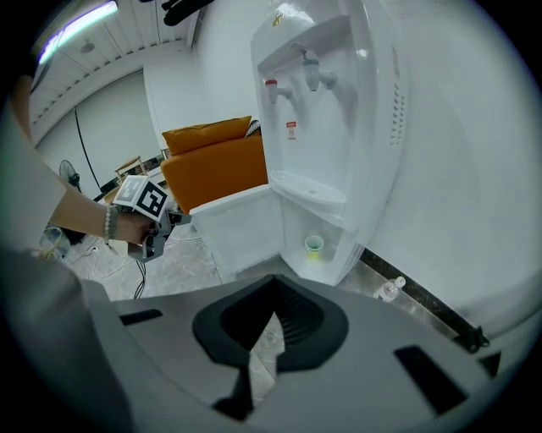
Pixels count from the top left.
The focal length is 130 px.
The yellow-green cup at (315, 245) is at a depth of 19.6 in.
In camera coordinates, pixel (204, 121) has a depth of 80.1 in.
Along the camera's viewing axis, pixel (212, 161) is 26.4 in out.
The scene depth at pixel (284, 185) is 11.3 in.
Pixel (279, 171) appears at a camera distance of 14.6 in.
From the lens, pixel (199, 270) is about 23.8 in away.
Between pixel (312, 98) and pixel (254, 233), the one that comes first in depth is pixel (312, 98).
